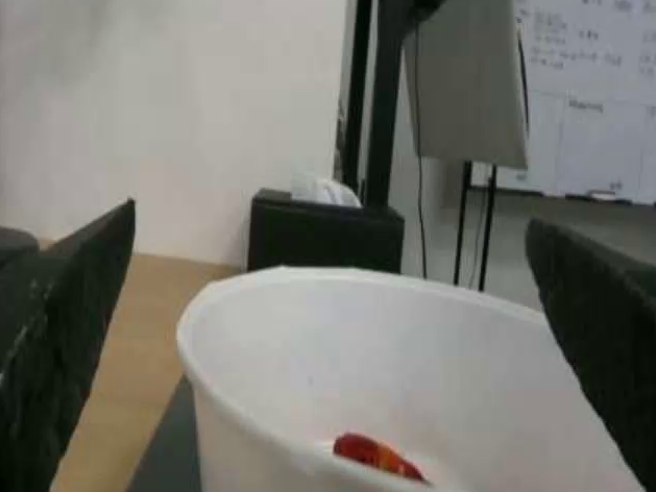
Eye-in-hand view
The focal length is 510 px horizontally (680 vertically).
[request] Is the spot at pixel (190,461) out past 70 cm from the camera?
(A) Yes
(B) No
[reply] B
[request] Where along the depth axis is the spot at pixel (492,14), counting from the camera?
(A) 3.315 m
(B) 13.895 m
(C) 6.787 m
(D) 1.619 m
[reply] D
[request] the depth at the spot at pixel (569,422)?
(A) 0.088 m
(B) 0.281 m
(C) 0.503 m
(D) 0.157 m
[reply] B
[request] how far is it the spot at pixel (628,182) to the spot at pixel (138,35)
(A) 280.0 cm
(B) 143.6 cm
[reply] A
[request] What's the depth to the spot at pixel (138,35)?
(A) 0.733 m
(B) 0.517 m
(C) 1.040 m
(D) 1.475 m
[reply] A
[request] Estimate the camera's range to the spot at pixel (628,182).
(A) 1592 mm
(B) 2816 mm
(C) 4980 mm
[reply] B
